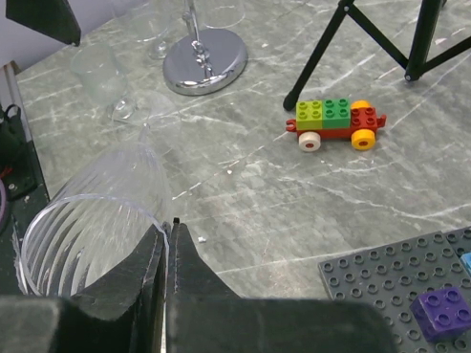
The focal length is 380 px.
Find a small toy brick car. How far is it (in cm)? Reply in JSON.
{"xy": [330, 118], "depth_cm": 46.0}
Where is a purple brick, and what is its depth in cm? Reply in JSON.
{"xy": [444, 316], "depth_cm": 30.6}
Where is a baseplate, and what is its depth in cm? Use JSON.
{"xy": [384, 277], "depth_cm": 37.3}
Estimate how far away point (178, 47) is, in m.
0.67
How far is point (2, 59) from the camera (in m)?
0.84
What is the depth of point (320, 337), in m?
0.03
